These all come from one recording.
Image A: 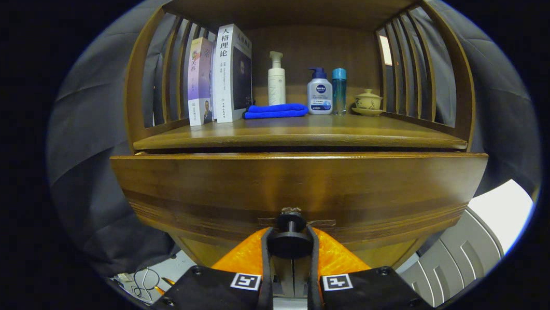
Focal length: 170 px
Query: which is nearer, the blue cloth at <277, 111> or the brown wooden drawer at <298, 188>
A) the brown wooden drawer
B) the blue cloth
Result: A)
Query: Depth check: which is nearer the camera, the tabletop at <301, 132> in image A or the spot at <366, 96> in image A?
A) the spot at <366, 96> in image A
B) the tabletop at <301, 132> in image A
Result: B)
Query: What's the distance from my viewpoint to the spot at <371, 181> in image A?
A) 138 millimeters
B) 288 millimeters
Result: A)
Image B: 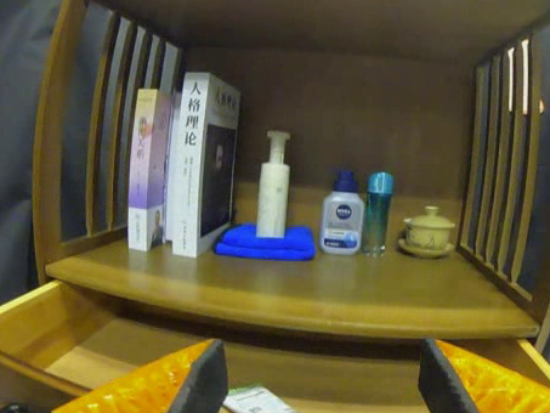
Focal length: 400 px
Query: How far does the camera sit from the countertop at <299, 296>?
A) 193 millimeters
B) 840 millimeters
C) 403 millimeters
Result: C)
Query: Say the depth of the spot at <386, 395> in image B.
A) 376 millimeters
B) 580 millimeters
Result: A)
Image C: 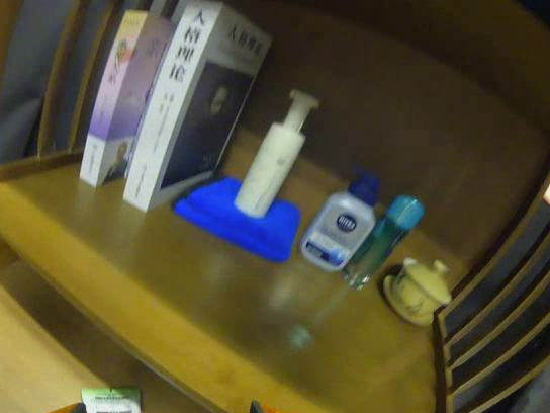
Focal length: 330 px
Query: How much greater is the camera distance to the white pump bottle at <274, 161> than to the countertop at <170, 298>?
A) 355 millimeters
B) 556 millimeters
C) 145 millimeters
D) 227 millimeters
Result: C)
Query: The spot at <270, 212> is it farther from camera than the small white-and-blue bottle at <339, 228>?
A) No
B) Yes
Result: B)
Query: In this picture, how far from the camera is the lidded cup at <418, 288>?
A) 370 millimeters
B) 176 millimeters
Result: A)
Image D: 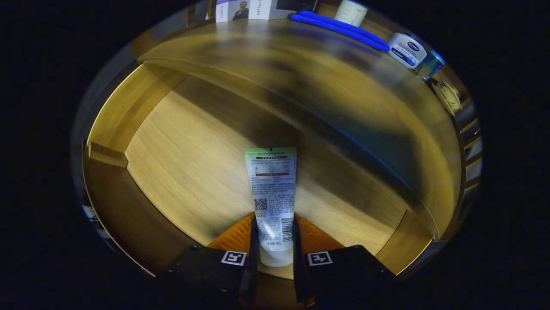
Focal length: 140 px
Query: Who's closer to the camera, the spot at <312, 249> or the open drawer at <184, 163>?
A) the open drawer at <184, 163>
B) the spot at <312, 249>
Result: B)
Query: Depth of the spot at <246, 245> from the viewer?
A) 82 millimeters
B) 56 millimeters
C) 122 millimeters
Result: A)
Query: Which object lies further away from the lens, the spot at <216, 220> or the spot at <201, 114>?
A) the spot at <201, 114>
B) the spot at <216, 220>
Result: A)
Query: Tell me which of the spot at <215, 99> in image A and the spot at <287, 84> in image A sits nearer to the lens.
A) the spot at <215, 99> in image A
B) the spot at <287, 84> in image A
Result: A)
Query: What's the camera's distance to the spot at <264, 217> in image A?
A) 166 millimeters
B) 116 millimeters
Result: A)
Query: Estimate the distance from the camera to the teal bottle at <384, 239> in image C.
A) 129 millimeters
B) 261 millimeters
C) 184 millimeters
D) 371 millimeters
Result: D)
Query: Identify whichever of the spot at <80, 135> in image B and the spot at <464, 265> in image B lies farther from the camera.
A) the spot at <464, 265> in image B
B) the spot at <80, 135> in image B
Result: B)
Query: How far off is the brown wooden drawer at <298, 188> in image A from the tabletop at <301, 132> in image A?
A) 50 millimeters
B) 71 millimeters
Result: B)
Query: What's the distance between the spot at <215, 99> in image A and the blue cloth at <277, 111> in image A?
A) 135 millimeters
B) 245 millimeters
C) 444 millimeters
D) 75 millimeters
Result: A)
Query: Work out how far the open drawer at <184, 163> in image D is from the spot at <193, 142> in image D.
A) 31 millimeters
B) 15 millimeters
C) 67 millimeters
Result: A)
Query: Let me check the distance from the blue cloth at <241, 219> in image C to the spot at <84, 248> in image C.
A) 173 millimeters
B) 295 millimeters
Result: A)
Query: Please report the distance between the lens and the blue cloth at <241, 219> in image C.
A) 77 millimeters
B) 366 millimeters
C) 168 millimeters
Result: B)
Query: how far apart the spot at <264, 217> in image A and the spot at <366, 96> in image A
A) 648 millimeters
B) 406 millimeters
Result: B)
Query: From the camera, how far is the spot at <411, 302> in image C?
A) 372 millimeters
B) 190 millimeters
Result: A)
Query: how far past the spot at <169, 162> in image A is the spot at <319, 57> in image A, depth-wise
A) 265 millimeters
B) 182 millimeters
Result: A)
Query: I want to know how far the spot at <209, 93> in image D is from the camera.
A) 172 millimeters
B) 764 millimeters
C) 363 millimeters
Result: A)
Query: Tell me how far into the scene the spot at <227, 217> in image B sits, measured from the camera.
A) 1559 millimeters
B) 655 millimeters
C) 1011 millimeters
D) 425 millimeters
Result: B)
